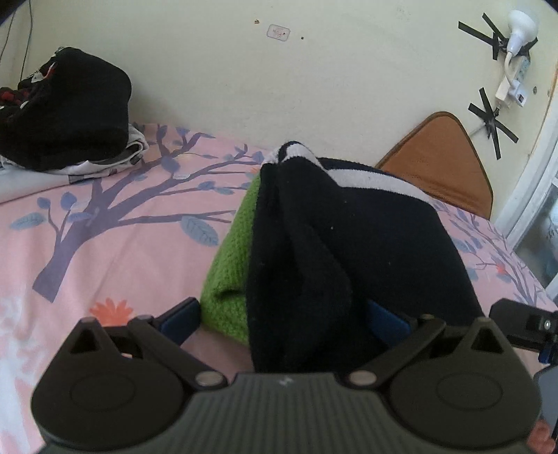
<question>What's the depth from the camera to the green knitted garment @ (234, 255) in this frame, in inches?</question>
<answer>5.6 inches.</answer>
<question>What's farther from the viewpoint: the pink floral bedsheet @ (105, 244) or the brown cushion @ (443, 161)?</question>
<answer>The brown cushion.</answer>
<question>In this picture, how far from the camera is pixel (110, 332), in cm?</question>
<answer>7.9 centimeters.</answer>
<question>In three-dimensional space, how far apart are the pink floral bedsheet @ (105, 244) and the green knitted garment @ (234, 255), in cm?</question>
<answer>11.2 centimeters.</answer>
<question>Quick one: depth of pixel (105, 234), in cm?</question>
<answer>17.2 centimeters.</answer>
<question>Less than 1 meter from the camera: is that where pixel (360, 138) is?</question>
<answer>Yep.</answer>
